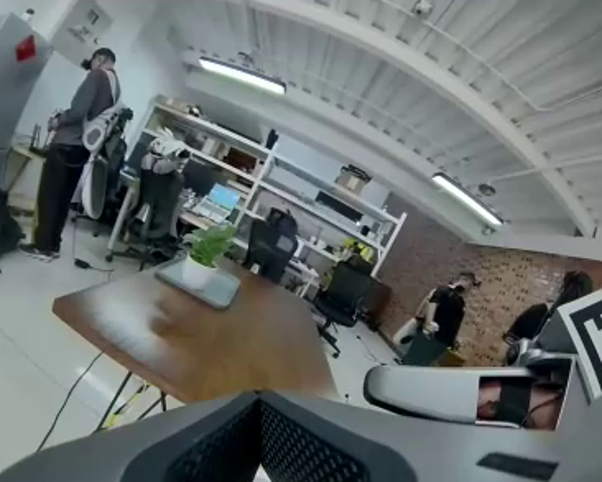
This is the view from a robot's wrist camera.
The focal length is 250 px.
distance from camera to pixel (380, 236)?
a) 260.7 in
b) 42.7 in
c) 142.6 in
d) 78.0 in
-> c
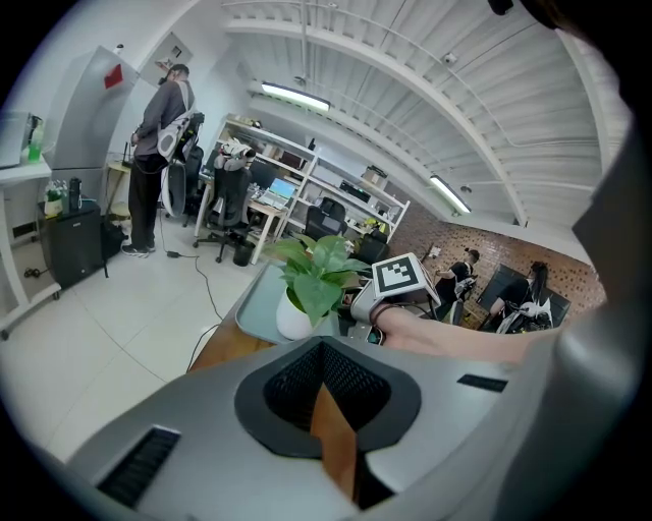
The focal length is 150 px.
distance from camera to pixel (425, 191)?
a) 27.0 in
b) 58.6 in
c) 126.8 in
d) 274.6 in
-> c
